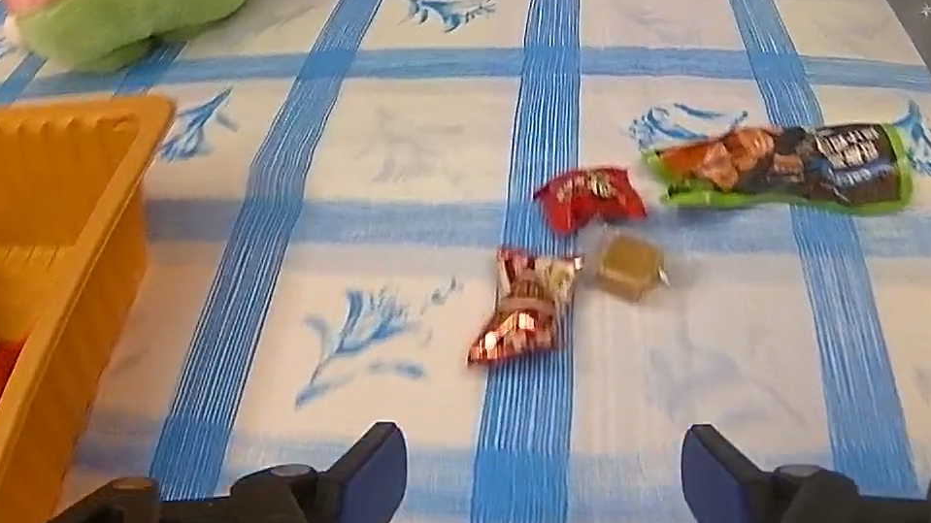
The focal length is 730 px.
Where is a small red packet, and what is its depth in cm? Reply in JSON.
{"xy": [581, 196], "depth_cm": 27.4}
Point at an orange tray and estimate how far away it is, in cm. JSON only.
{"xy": [48, 182], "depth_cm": 25.8}
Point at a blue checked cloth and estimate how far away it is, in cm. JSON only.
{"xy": [447, 38], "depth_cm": 36.9}
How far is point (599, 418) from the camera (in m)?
0.229
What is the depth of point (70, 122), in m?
0.244
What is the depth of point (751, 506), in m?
0.098
